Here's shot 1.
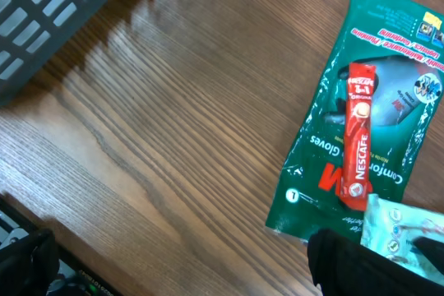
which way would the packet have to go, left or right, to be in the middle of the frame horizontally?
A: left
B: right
A

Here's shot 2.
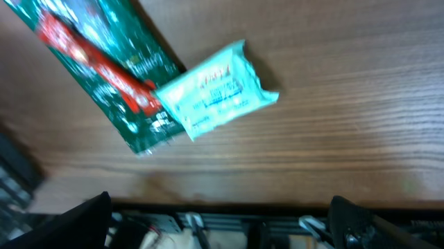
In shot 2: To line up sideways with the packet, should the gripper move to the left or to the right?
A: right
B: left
B

